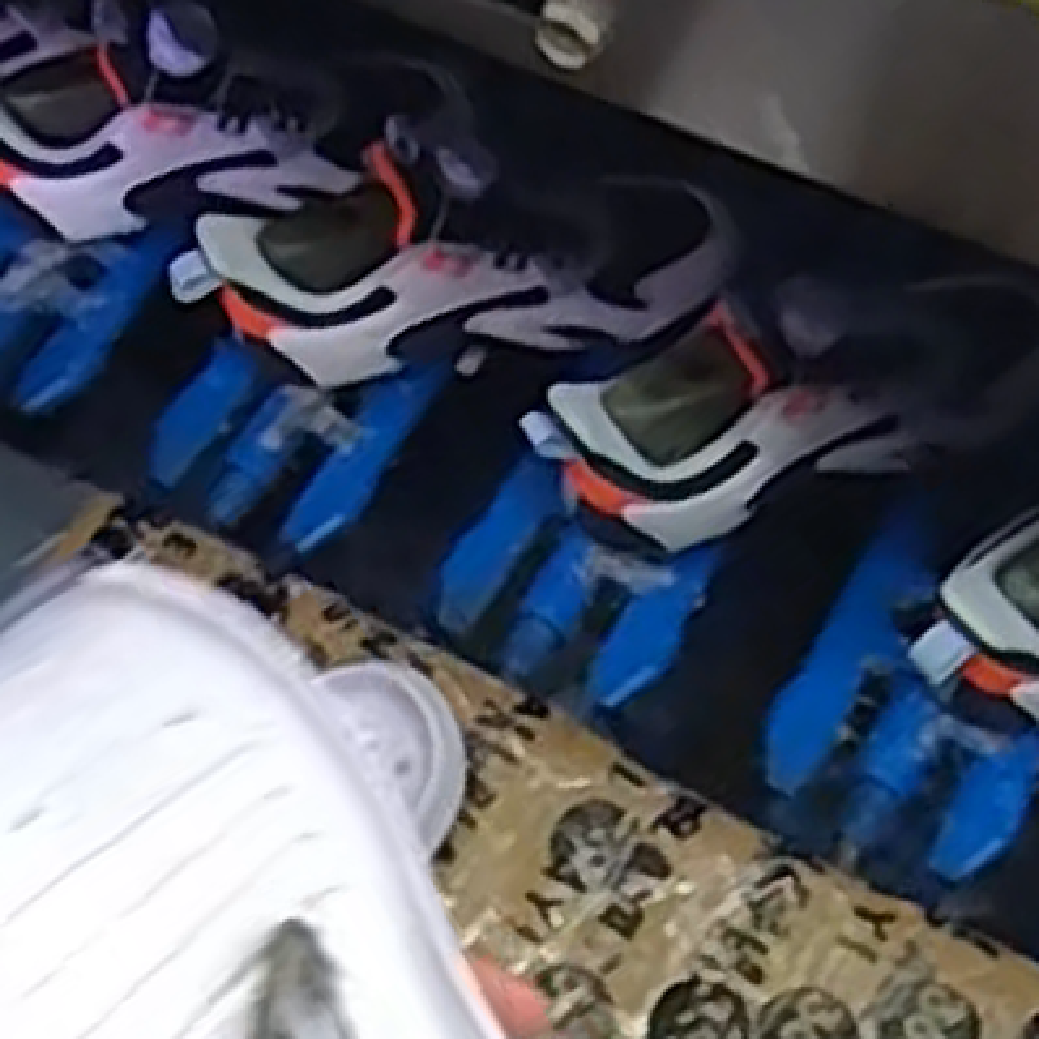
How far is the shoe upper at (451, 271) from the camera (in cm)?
74.8
